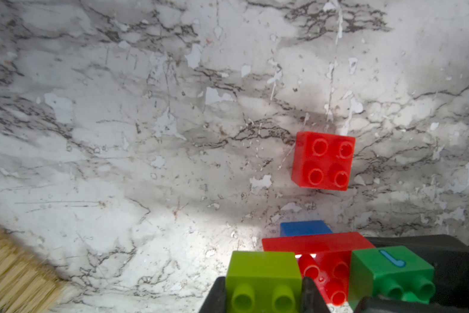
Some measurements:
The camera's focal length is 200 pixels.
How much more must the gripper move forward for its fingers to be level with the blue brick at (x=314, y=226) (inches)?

1.8 inches

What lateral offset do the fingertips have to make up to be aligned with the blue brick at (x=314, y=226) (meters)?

right by 0.037 meters

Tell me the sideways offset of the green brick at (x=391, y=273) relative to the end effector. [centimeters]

right by 6.0 centimeters

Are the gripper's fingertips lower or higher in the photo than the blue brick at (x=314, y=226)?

lower

